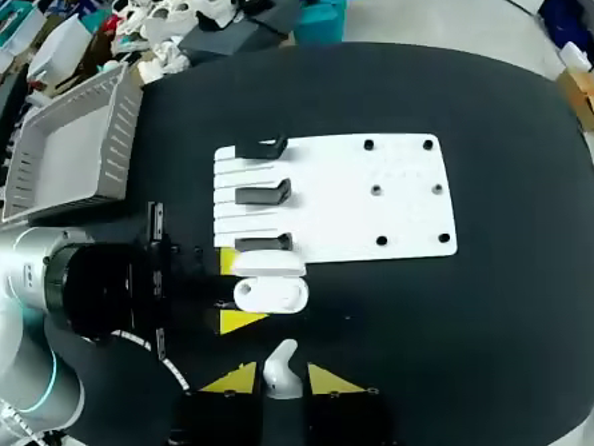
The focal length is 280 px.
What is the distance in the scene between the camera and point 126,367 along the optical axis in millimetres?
330

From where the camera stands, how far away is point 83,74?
1028mm

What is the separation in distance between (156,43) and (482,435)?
1245 millimetres

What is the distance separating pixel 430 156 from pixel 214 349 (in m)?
0.374

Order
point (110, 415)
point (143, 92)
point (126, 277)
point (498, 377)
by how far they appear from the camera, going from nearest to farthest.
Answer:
point (126, 277) < point (498, 377) < point (110, 415) < point (143, 92)

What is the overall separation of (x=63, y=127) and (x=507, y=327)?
2.948 feet

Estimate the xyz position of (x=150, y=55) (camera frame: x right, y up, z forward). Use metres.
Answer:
(-0.479, 0.590, 0.738)

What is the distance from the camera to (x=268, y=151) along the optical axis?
0.334 m

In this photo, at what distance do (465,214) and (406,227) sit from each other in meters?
0.090

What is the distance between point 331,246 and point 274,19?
0.641 meters

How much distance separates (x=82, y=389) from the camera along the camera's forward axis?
0.229m

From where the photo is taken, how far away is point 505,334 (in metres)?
0.282

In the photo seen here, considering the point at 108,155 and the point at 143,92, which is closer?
the point at 108,155

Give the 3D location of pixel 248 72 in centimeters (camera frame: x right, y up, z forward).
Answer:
(-7.2, 24.1, 39.8)

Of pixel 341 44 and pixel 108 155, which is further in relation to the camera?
pixel 341 44

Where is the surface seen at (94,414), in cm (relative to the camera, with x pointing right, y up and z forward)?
(-36.8, -33.3, 31.8)

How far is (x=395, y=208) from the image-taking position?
323 millimetres

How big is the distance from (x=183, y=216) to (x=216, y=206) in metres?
0.054

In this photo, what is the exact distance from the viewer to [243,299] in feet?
0.604

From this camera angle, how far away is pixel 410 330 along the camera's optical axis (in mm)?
301

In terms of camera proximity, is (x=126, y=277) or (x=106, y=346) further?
(x=106, y=346)

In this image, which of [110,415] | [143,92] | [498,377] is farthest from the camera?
[143,92]

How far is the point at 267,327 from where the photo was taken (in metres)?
0.321
